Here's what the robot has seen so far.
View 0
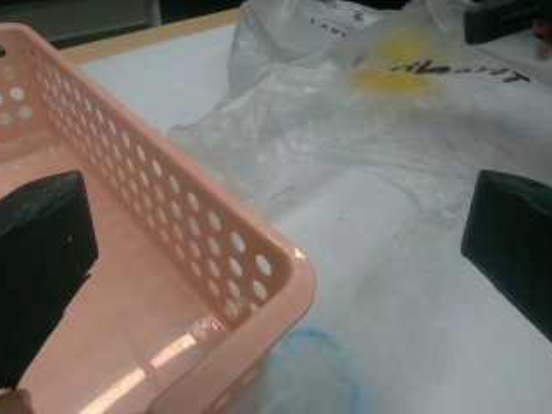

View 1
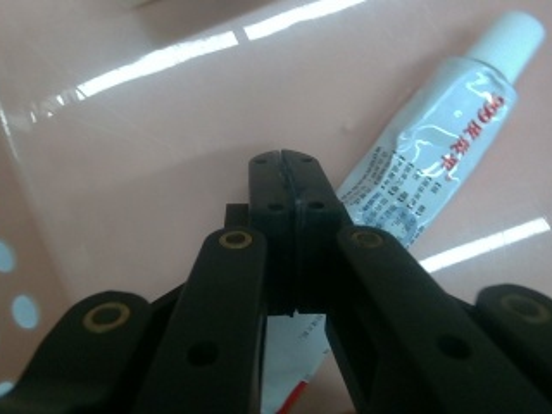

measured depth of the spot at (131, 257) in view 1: 4 inches
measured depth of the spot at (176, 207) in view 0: 7 inches
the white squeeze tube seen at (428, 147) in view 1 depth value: 4 inches
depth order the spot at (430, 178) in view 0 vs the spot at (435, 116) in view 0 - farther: The spot at (435, 116) in view 0
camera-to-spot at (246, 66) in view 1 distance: 4 inches
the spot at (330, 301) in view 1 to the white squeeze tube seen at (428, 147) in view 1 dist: 2 inches
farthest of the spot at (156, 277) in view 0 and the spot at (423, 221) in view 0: The spot at (423, 221) in view 0
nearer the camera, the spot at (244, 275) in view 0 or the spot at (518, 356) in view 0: The spot at (244, 275) in view 0
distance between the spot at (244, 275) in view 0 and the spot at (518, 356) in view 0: 6 inches
